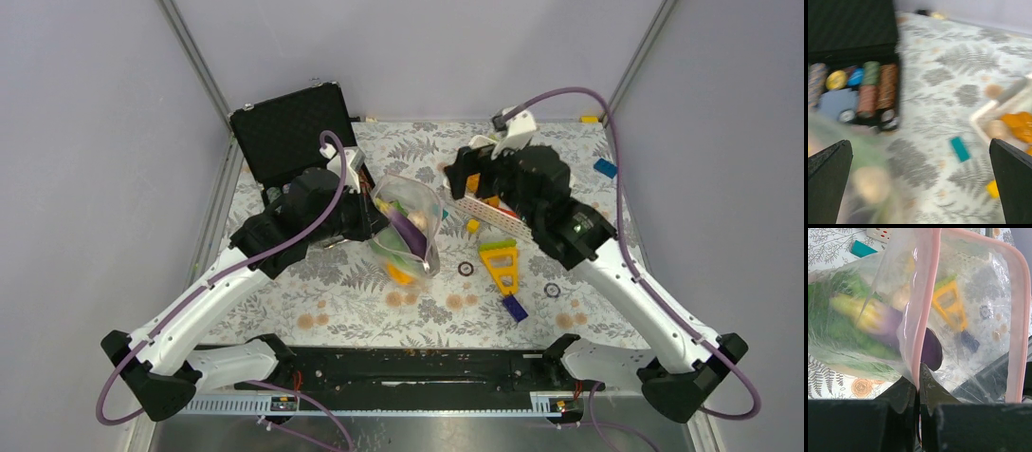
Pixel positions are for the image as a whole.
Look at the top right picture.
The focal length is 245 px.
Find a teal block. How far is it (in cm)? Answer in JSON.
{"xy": [959, 149], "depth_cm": 49.4}
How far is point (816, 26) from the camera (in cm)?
60.5
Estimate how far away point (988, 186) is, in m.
0.440
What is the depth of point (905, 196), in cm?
47.8
